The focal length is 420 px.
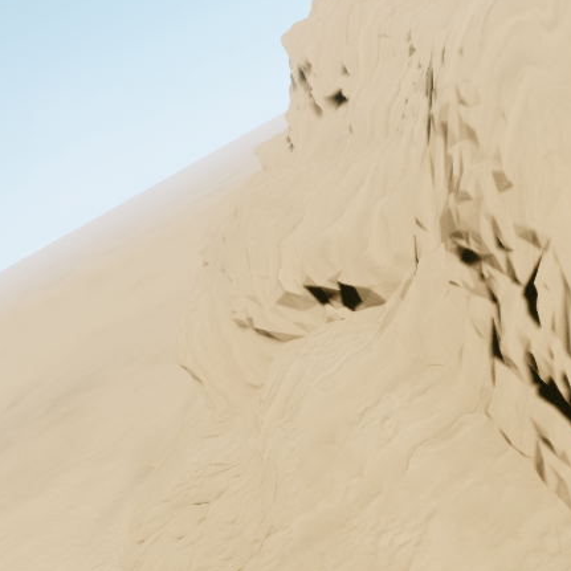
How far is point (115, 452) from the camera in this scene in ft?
143

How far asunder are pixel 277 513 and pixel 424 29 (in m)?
20.1

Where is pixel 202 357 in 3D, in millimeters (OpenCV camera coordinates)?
(-4351, 3912, 23280)

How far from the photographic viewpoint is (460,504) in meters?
11.5

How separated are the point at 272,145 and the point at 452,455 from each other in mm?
27289

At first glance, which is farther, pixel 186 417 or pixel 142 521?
pixel 186 417

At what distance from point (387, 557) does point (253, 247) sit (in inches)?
495

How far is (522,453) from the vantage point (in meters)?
12.5

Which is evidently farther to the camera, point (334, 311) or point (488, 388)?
point (334, 311)

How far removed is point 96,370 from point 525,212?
69784 mm

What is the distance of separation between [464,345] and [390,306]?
4.16 metres

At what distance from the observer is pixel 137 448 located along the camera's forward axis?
43.1 meters

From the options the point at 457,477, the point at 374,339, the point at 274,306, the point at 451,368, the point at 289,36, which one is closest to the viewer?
the point at 457,477

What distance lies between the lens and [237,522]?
48.5ft

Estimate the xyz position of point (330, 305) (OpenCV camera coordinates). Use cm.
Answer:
(215, 95, 1938)

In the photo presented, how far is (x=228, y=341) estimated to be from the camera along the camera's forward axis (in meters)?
22.7

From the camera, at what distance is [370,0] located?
908 inches

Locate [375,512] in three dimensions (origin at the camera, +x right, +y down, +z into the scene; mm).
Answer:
(2750, 6876, 12200)

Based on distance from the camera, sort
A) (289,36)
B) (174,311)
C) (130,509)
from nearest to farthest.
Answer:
(289,36)
(130,509)
(174,311)

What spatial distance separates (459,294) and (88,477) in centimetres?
3996

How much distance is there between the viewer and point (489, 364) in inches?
545

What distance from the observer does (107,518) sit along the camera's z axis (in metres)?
35.5

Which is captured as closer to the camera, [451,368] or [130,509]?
[451,368]
